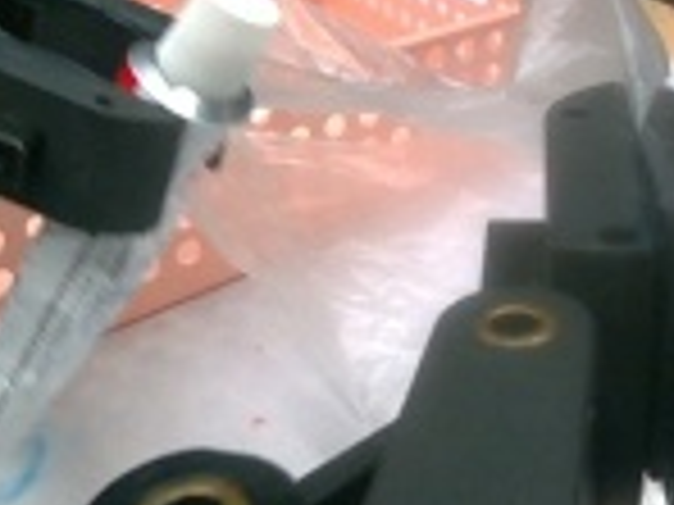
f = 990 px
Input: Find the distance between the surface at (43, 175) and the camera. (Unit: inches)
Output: Its depth is about 6.5 inches.
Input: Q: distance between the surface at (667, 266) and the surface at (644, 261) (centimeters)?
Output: approx 0.3 centimeters
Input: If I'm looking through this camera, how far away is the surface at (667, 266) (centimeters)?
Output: About 7.8 centimeters.
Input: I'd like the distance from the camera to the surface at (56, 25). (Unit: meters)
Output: Roughly 0.191 meters.
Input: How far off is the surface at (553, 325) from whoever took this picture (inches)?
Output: It's roughly 2.8 inches from the lens.
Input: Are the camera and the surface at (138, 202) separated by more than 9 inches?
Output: No.
